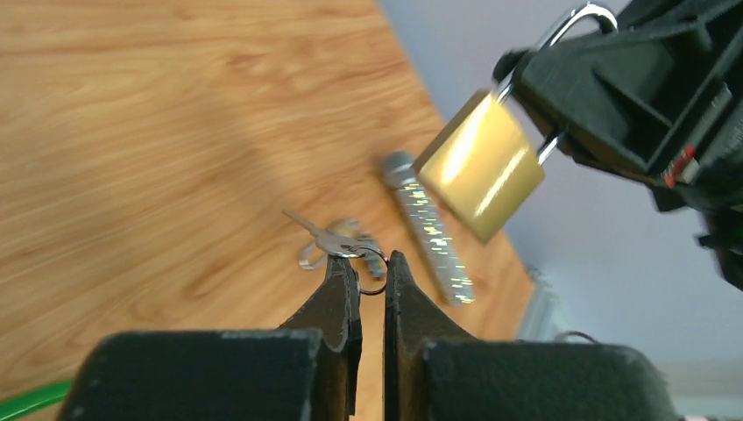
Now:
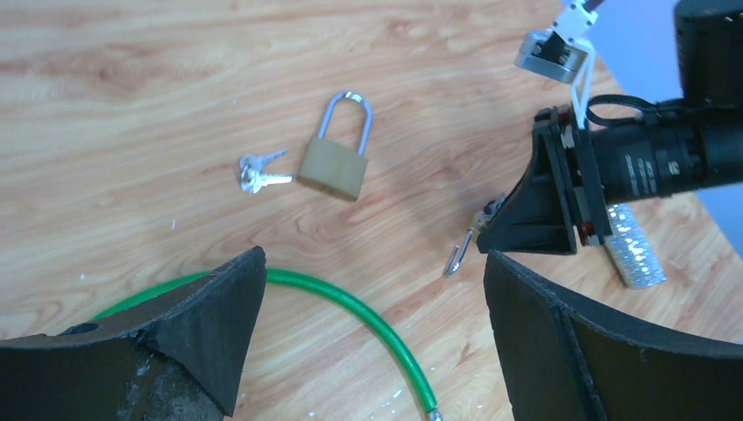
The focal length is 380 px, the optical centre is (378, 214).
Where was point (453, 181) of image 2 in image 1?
[301, 230]
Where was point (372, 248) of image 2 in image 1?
[223, 319]
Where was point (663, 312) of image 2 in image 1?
[472, 317]
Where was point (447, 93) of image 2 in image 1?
[294, 137]
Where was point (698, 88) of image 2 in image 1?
moved
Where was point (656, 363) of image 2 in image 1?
on the gripper
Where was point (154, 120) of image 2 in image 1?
out of view
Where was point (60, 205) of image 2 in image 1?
out of view
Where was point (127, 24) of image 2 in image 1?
out of view
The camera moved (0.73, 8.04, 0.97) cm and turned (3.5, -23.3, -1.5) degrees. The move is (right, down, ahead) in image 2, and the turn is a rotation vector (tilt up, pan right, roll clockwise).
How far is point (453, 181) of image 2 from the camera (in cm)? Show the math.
Same point in image 1: (301, 230)
Lens distortion: small
Without the rotation = (301, 230) rotated by (-3.5, 23.3, 1.5) degrees = (457, 254)
Disparity in y = 254 - 181 = 73 px
Pixels from centre = 254 - 214 = 40 px
Depth = (focal length * move down - pixels from centre * move ahead) / disparity = (380 * 8.04 - 40 * 0.97) / 73 = (3055.2 - 38.8) / 73 = 3016.4 / 73 = 41.3 cm
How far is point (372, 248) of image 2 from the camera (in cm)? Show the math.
Same point in image 1: (223, 319)
Lens distortion: small
Without the rotation = (223, 319) rotated by (-3.5, 23.3, 1.5) degrees = (381, 334)
Disparity in y = 334 - 248 = 86 px
Pixels from centre = 334 - 214 = 120 px
Depth = (focal length * move down - pixels from centre * move ahead) / disparity = (380 * 8.04 - 120 * 0.97) / 86 = (3055.2 - 116.4) / 86 = 2938.8 / 86 = 34.2 cm
